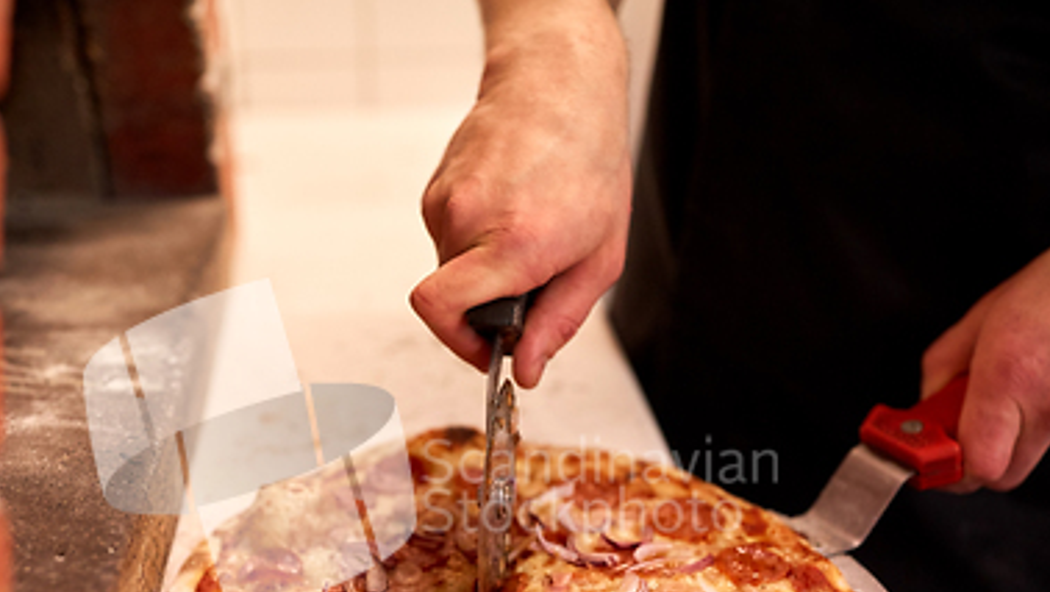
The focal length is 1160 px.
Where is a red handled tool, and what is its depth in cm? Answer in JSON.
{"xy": [887, 468], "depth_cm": 54.4}
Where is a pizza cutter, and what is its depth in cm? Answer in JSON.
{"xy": [498, 440], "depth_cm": 50.3}
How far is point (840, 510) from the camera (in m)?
0.559
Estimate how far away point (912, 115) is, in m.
0.619
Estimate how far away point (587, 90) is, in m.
0.569
